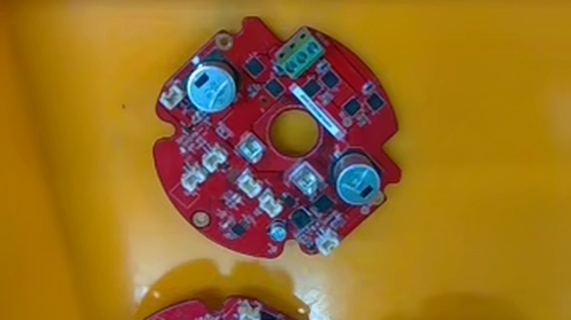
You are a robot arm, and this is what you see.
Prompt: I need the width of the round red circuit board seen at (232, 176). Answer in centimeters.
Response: Just about 9.2cm.

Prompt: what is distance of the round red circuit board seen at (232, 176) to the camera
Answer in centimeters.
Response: That's 24.3cm.

